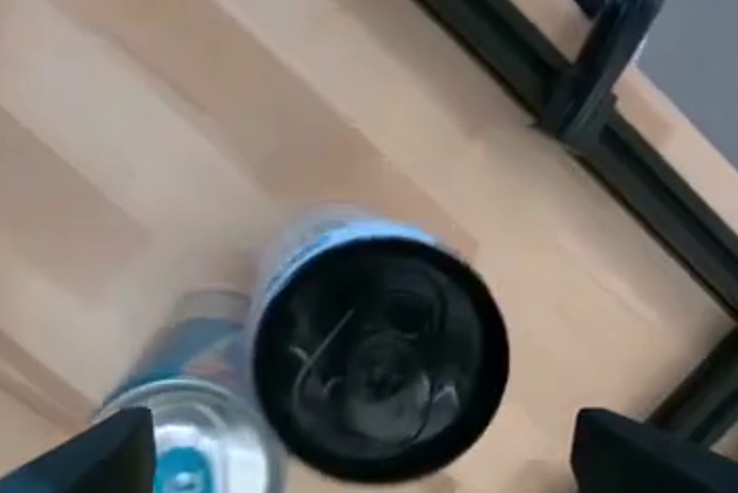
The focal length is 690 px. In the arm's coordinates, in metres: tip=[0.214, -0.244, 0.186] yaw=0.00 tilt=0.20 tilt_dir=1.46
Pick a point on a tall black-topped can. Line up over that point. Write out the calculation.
Tall black-topped can: at (378, 361)
Where the gripper would land: (365, 392)
Offset right in the image ≈ 0.003 m
Offset up in the image ≈ 0.006 m
Image right, in the arm's axes = (cos(yaw), sin(yaw)) = (cos(0.00), sin(0.00)) = (1.000, 0.000)
Image up, in the arm's axes = (-sin(yaw), cos(yaw)) = (0.000, 1.000)
Move = offset right * image right + offset up * image up = 0.003 * (1.000, 0.000) + 0.006 * (0.000, 1.000) = (0.003, 0.006) m
Target = tip + move = (0.214, -0.244) + (0.003, 0.006) = (0.217, -0.238) m
Length of the move = sqrt(0.003^2 + 0.006^2) = 0.007 m
Lined up before the move (within 0.02 m)? 0.007 < 0.02, so yes
